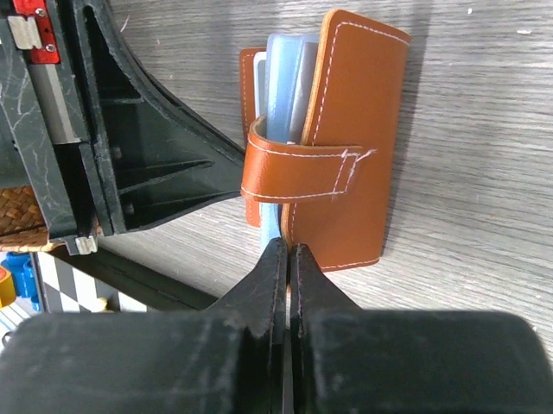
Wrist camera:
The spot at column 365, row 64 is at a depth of 13 centimeters.
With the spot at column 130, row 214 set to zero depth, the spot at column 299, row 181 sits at -5 centimeters.
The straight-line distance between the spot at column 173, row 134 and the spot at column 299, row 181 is 7 centimeters.
